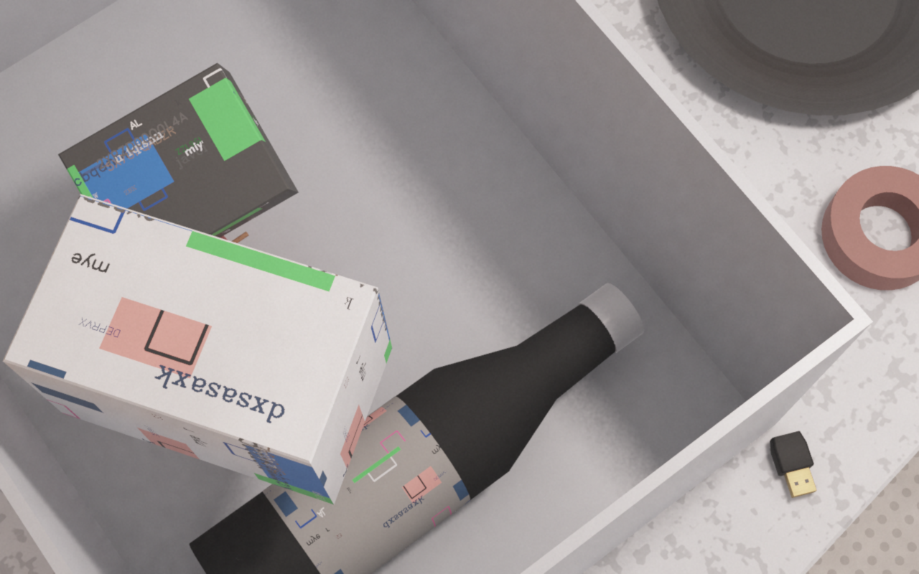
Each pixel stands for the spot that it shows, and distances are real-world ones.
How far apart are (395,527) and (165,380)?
0.159 meters

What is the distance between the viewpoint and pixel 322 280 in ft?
1.714

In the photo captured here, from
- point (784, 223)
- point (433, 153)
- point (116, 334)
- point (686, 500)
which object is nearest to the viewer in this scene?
point (116, 334)

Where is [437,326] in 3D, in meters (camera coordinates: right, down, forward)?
(-0.011, 0.020, 0.711)

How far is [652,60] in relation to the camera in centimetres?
76.4

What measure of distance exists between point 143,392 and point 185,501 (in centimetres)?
18.5

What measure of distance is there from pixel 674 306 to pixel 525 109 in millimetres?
126

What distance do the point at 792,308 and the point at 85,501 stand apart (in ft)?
1.138

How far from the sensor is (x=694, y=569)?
0.676 metres

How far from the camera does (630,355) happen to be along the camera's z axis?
27.83 inches

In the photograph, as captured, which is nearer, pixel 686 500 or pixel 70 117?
pixel 686 500

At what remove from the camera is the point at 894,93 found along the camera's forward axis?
0.738m

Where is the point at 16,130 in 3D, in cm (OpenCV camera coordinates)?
(-23.4, -8.3, 74.5)

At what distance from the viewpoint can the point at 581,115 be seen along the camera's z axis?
657 millimetres

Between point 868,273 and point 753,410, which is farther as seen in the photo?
point 868,273

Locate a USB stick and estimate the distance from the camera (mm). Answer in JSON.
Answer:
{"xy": [793, 463], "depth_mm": 683}

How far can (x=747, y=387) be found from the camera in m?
0.685

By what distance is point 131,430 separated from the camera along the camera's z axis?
56.8cm
